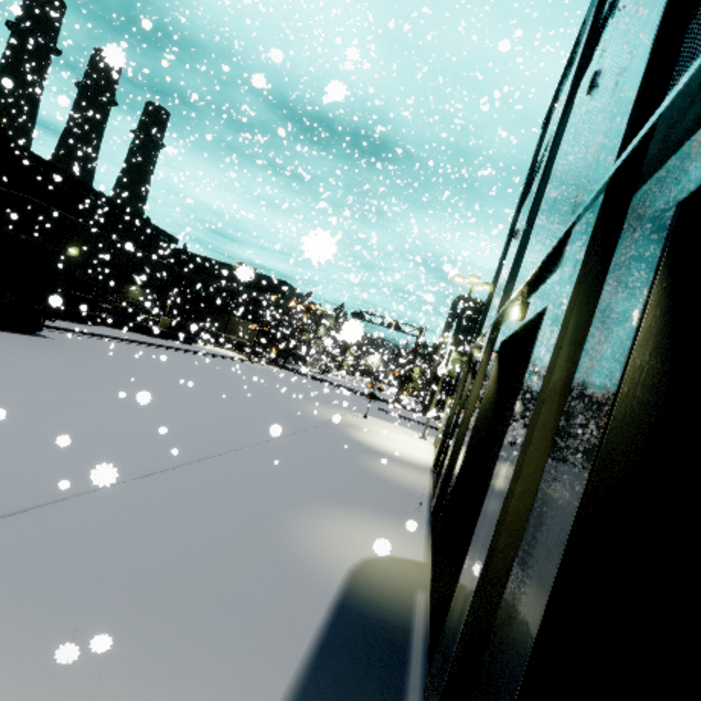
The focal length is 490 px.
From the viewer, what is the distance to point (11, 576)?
4.56 metres

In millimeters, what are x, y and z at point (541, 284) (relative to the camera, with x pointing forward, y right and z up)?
(7083, 2811, 953)

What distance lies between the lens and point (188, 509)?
7402 millimetres

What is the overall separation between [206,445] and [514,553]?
33.5ft

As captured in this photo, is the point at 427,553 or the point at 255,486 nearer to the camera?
the point at 427,553

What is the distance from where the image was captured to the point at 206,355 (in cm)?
4221

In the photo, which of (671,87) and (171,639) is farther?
(171,639)

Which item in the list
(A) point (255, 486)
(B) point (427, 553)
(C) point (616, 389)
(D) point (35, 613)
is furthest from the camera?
(A) point (255, 486)

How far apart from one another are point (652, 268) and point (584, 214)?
1771 mm

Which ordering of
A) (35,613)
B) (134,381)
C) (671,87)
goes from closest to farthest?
(671,87)
(35,613)
(134,381)

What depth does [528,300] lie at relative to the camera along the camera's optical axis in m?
8.29

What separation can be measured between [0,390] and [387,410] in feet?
112

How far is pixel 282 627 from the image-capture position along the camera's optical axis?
5.06 metres

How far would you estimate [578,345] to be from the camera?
12.6ft

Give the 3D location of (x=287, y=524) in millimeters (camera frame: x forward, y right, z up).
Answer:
(8042, -1038, -2923)

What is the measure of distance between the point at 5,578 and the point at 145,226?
5307 cm

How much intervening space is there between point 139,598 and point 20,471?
162 inches

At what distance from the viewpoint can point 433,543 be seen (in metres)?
9.90

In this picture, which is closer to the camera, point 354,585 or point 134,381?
point 354,585

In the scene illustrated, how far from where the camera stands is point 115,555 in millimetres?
5489

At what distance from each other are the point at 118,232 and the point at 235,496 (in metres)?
48.6

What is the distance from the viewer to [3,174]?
3699 cm

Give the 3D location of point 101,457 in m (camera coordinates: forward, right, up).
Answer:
(9.31, -4.69, -2.05)
